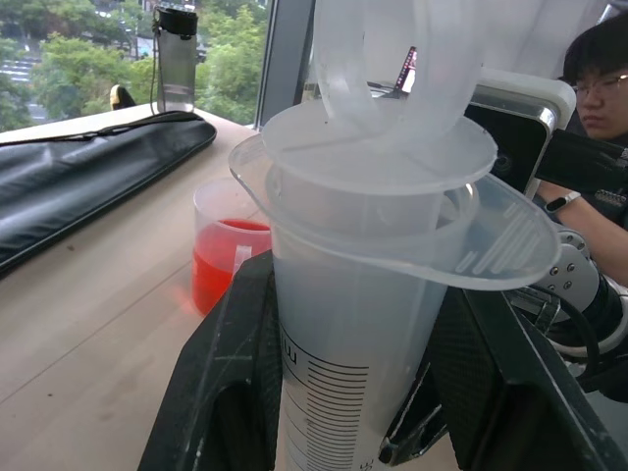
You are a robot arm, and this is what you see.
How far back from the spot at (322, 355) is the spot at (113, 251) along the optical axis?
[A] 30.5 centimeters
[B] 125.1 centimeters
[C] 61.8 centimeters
A
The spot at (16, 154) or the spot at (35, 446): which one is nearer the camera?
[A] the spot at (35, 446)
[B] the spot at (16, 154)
A
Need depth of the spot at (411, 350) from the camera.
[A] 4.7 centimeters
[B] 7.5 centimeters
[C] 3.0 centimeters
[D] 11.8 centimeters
B
